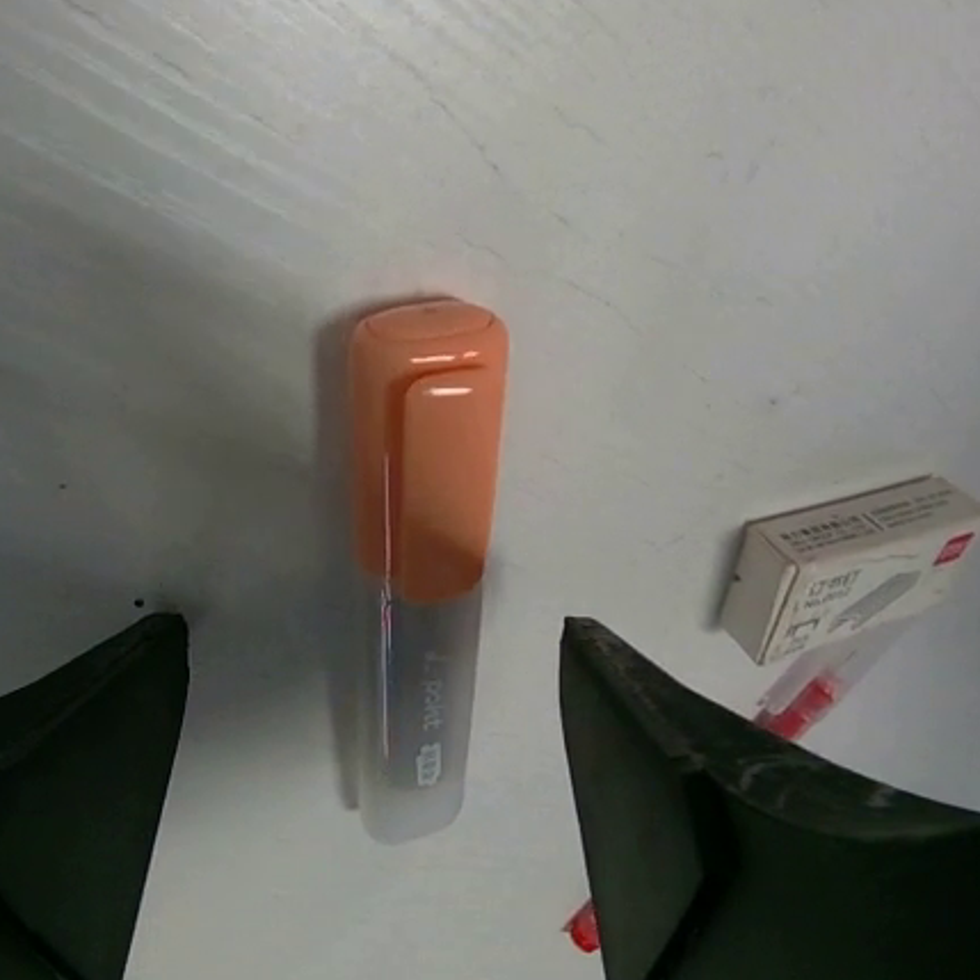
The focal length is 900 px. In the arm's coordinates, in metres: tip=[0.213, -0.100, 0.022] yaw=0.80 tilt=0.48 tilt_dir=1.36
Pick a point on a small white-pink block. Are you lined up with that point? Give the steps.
Small white-pink block: at (857, 560)
Going straight down, the gripper lands at: (360, 620)
Offset right in the image ~ 0.107 m
Offset up in the image ~ -0.014 m (measured parallel to the ground, though from here the point appears above the landing spot)
Image right, in the arm's axes = (cos(yaw), sin(yaw)) = (cos(0.80), sin(0.80)) = (0.697, 0.717)
Image up, in the arm's axes = (-sin(yaw), cos(yaw)) = (-0.717, 0.697)
Move = offset right * image right + offset up * image up = 0.107 * (0.697, 0.717) + (-0.014) * (-0.717, 0.697) = (0.085, 0.067) m
New position = tip + move = (0.213, -0.100) + (0.085, 0.067) = (0.298, -0.033) m
Distance to move = sqrt(0.085**2 + 0.067**2) = 0.108 m
Lined up (within 0.02 m)? 0.108 >= 0.02, so no
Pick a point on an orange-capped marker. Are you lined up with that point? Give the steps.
Orange-capped marker: at (419, 572)
Going straight down, the gripper lands at: (360, 620)
Offset right in the image ~ 0.007 m
Offset up in the image ~ 0.013 m
Image right, in the arm's axes = (cos(yaw), sin(yaw)) = (cos(0.80), sin(0.80)) = (0.697, 0.717)
Image up, in the arm's axes = (-sin(yaw), cos(yaw)) = (-0.717, 0.697)
Move = offset right * image right + offset up * image up = 0.007 * (0.697, 0.717) + 0.013 * (-0.717, 0.697) = (-0.004, 0.014) m
New position = tip + move = (0.213, -0.100) + (-0.004, 0.014) = (0.209, -0.086) m
Distance to move = sqrt((-0.004)**2 + 0.014**2) = 0.015 m
Lined up (within 0.02 m)? 0.015 < 0.02, so yes
